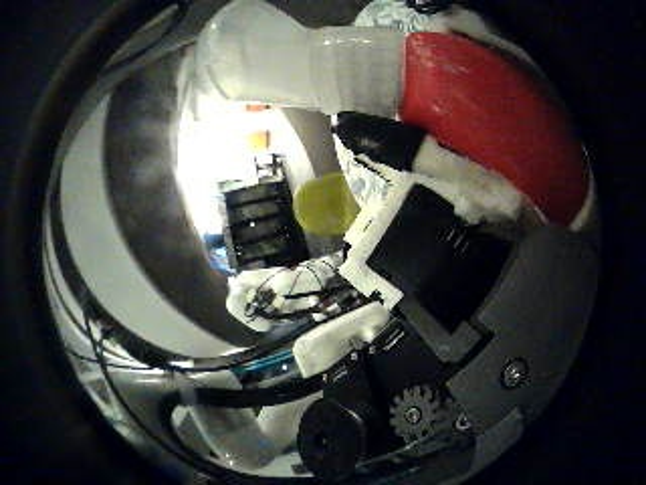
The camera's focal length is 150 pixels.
Range to the spot at pixel (273, 213), in centimetres? Number only.
Answer: 395
How far away does the spot at pixel (275, 170) sit from the point where this was shot, in centimetres? Number only.
Answer: 424
distance from camera to the spot at pixel (307, 199), in centimetres? Number only.
Answer: 113
How far back from the lens is the spot at pixel (362, 172), in centimetres? Number only.
Answer: 51
Looking at this photo, what's the depth of the spot at pixel (210, 227), in centimetres? Number only.
Answer: 346
What's the z-distance of the spot at pixel (307, 289) from the camera, in centimetres? Number only.
Answer: 55
